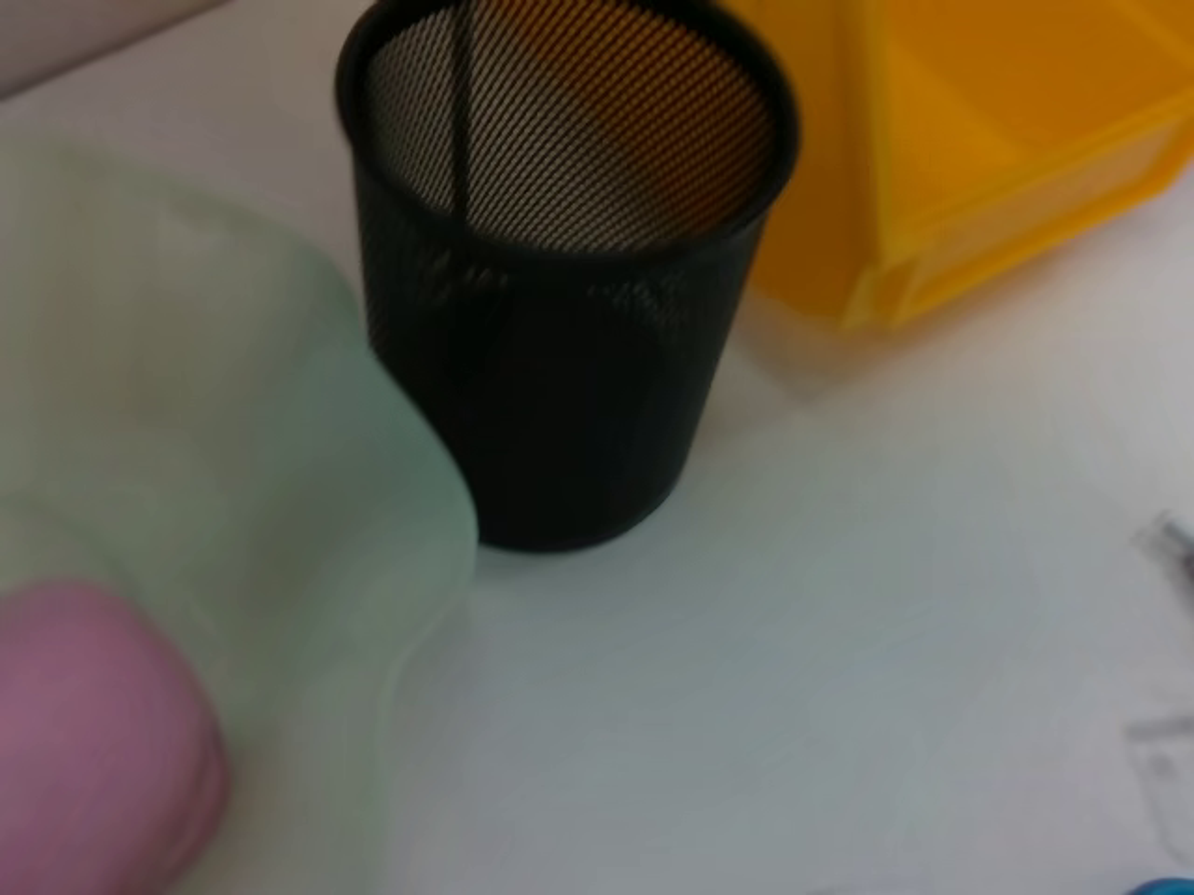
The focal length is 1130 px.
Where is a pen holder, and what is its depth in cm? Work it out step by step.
Position in the image: (558, 336)
Opposite edges: (362, 276), (747, 276)
Size in the image = 747 - 362 = 385 px
Real size ≈ 7.5 cm
Depth = focal length · real size / size in the image = 1130 · 7.5 / 385 = 22.0 cm
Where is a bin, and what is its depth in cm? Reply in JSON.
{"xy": [969, 133], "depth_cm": 36.5}
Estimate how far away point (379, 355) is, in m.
0.239
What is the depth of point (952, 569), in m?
0.281
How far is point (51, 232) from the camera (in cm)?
24.8
